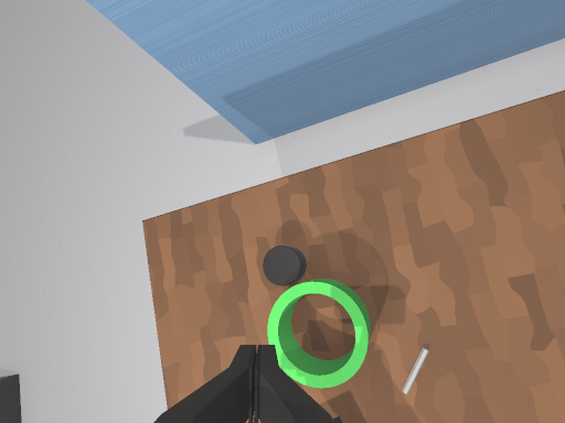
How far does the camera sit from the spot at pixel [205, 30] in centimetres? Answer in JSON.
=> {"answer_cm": 58.4}
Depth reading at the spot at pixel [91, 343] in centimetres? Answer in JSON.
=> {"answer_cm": 120.5}
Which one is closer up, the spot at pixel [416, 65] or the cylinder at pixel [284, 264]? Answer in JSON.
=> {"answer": "cylinder at pixel [284, 264]"}
